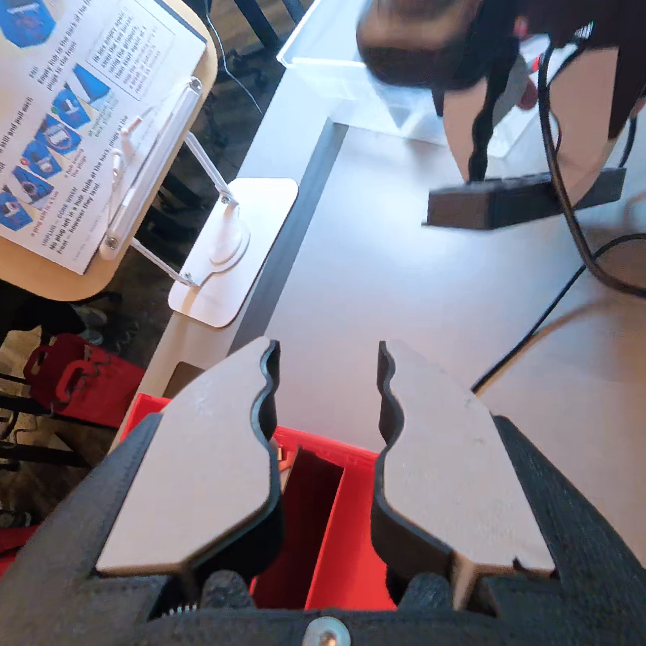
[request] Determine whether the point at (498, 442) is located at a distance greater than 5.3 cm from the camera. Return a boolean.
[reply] True
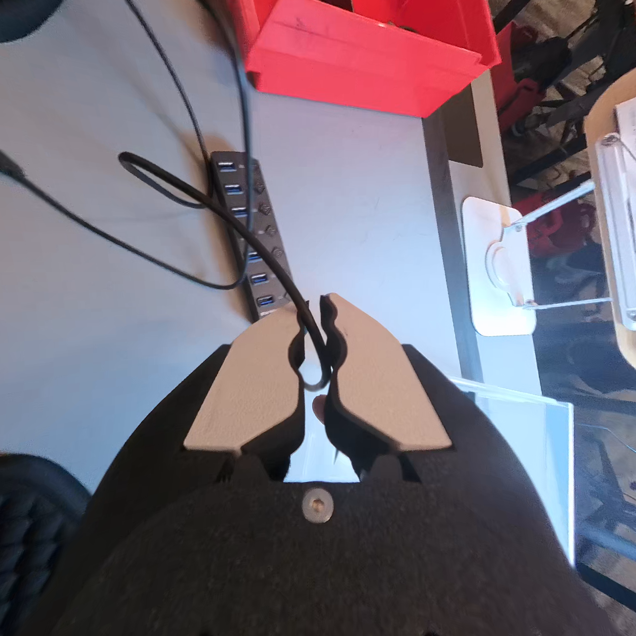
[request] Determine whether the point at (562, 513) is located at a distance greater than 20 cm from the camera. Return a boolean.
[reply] True
